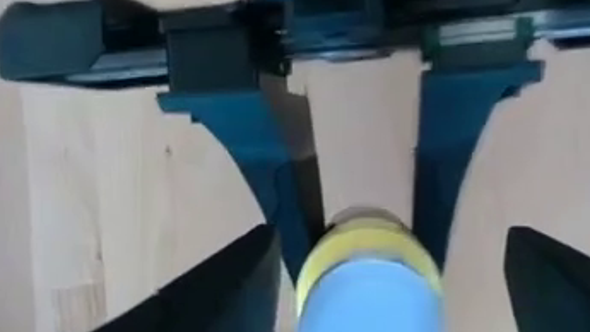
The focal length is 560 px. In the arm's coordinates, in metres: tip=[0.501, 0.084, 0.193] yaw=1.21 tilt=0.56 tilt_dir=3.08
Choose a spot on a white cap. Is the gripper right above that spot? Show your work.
White cap: pixel (370, 331)
Where the gripper would land: (399, 250)
Gap right in the picture ≈ -0.005 m
Gap up in the picture ≈ -0.013 m
Picture right, in the arm's axes = (cos(yaw), sin(yaw)) = (cos(1.21), sin(1.21)) = (0.353, 0.936)
Picture up, in the arm's axes = (-sin(yaw), cos(yaw)) = (-0.936, 0.353)
Move = gap right * picture right + gap up * picture up = -0.005 * (0.353, 0.936) + (-0.013) * (-0.936, 0.353) = (0.010, -0.009) m
Goal = tip + move = (0.501, 0.084) + (0.010, -0.009) = (0.511, 0.075) m
Distance to move = sqrt(0.010^2 + (-0.009)^2) = 0.013 m
Lined up (within 0.02 m)? 0.013 < 0.02, so yes
